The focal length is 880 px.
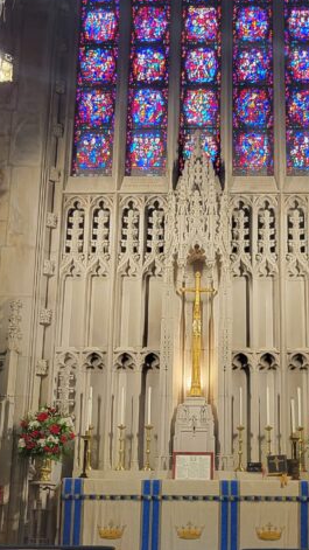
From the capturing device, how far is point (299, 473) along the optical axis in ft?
39.3

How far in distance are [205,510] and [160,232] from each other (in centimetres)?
509

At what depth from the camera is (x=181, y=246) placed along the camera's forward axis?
1338cm

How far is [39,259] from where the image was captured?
14.0 meters

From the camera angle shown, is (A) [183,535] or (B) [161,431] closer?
(A) [183,535]

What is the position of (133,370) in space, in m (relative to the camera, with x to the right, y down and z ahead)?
(-0.32, 1.46, 13.51)

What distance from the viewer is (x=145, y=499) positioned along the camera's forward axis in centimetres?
1055

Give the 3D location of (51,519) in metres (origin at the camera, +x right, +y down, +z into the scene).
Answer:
(-1.46, 3.47, 12.66)

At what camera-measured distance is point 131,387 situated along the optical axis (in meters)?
13.5

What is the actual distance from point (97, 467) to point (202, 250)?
141 inches

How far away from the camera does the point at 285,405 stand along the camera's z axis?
13109 millimetres

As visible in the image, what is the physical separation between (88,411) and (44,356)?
3.69ft

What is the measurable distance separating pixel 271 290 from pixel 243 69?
4070 millimetres

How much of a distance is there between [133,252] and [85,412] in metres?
2.63

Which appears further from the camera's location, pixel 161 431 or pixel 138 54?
pixel 138 54

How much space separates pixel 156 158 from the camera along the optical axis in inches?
582

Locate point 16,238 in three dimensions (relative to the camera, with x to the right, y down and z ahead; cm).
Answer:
(-216, -57, 1395)

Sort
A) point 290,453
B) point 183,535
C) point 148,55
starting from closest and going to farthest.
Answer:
point 183,535, point 290,453, point 148,55

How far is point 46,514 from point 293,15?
9.29 meters

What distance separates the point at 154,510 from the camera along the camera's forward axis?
10.5m

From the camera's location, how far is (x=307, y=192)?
555 inches

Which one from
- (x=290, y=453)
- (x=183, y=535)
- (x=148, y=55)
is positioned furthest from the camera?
(x=148, y=55)

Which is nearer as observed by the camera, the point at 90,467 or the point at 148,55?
the point at 90,467
